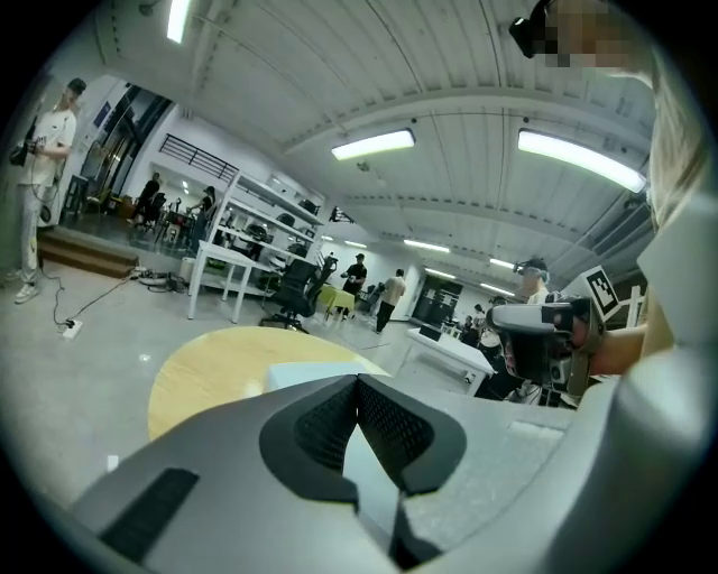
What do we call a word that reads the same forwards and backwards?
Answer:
A word that reads the same in both directions is called a palindrome.
Which is the more faraway one, the point near <314, 372> or pixel <353, 133>? Answer in JSON.
Answer:
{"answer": "pixel <353, 133>"}
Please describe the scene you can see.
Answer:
I'm in a large, bright indoor workspace with a pale ceiling and a shiny grey floor. Several people are standing or walking around among tables, shelves and chairs. My gripper's dark, textured fingers are close to the camera at the bottom of the view.
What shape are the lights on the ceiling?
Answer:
Long and rectangular.
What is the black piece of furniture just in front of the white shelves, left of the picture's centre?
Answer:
An office chair.
